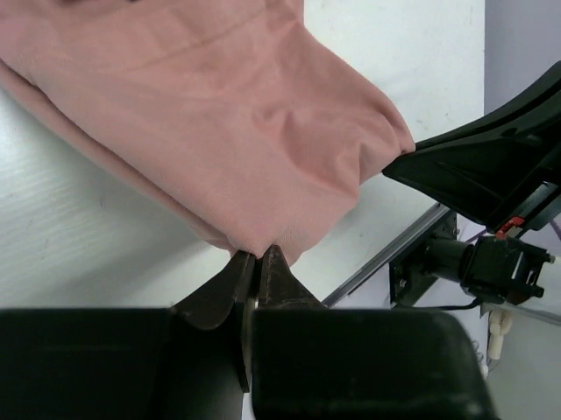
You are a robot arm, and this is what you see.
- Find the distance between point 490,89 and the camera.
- 62.4 cm
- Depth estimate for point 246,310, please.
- 9.8 cm
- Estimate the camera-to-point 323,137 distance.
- 25.8 cm
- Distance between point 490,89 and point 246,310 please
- 71.1 cm
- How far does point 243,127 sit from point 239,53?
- 5.3 cm
